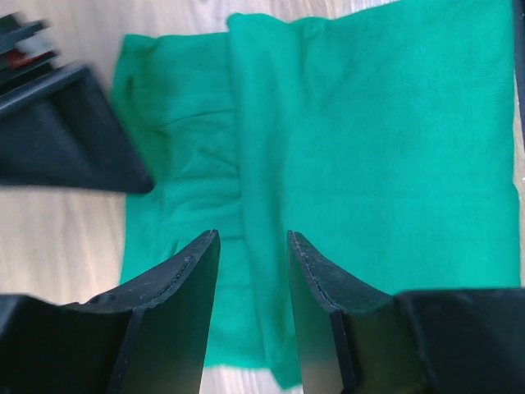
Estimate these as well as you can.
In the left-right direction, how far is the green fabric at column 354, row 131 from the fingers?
6.3 centimeters to the right

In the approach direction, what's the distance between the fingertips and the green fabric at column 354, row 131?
7.9 centimeters

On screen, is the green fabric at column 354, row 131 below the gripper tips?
no

